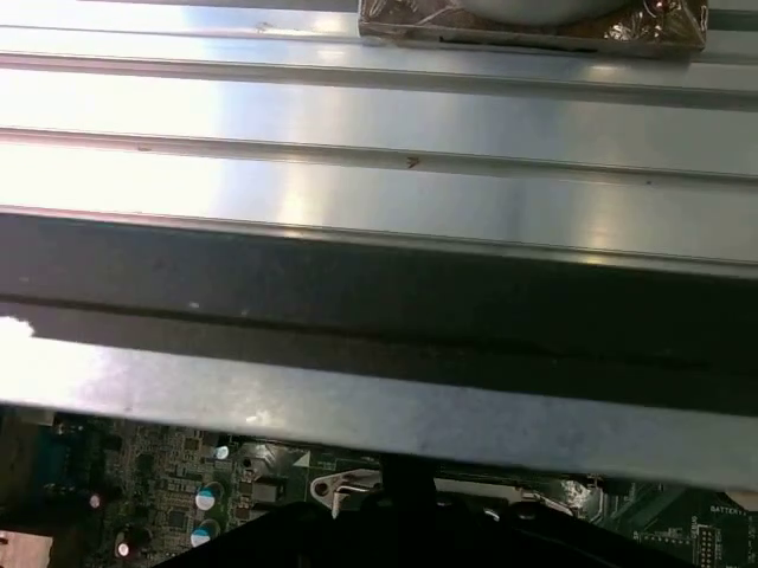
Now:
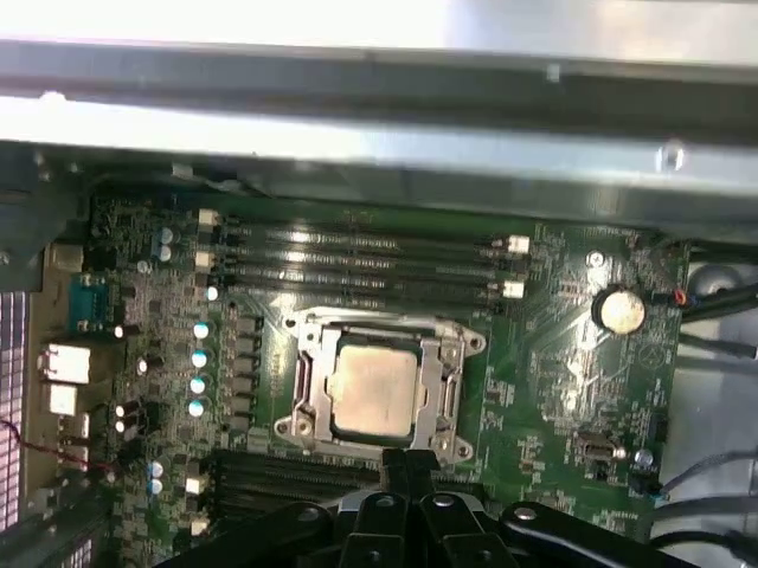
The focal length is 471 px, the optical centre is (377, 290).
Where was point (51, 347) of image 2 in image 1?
[1, 533]
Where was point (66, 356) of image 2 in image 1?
[20, 546]
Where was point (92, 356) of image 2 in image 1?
[55, 545]
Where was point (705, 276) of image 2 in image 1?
out of view
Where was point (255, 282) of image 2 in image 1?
hidden
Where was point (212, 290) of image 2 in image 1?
[222, 449]
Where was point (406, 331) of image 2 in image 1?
[474, 500]
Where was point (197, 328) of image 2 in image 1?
[199, 498]
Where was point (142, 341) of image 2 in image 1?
[125, 508]
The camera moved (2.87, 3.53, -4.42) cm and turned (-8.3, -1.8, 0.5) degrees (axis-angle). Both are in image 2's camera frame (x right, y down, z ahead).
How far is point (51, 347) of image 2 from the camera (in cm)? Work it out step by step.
In image 1: (1, 533)
Lens distortion: small
With the camera's turn undone = (1, 533) rotated by (8.3, 1.8, -0.5) degrees = (48, 451)
Shift in y = 451 - 347 = 104 px
Pixels from centre = 451 - 290 = 161 px
Depth = (focal length * move down - pixels from centre * move ahead) / shift = (471 * 3.53 - 161 * (-4.42)) / 104 = (1662.63 - (-711.62)) / 104 = 2374.25 / 104 = 22.8 cm
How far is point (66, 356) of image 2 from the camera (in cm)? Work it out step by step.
In image 1: (20, 546)
Lens distortion: small
With the camera's turn undone = (20, 546) rotated by (8.3, 1.8, -0.5) degrees = (66, 462)
Shift in y = 462 - 356 = 106 px
Pixels from centre = 462 - 290 = 172 px
Depth = (focal length * move down - pixels from centre * move ahead) / shift = (471 * 3.53 - 172 * (-4.42)) / 106 = (1662.63 - (-760.24)) / 106 = 2422.87 / 106 = 22.9 cm
